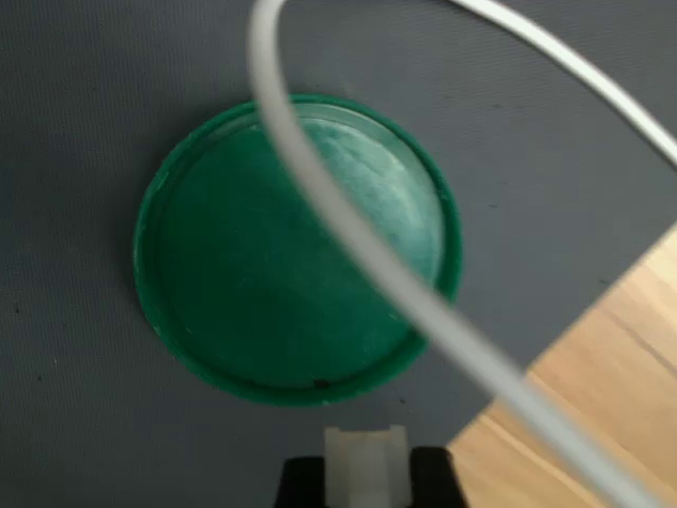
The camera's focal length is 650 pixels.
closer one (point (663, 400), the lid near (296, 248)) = the lid near (296, 248)
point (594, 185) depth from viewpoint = 191 mm
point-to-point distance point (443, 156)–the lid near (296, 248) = 49 mm
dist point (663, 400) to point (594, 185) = 79 mm
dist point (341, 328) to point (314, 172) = 47 mm
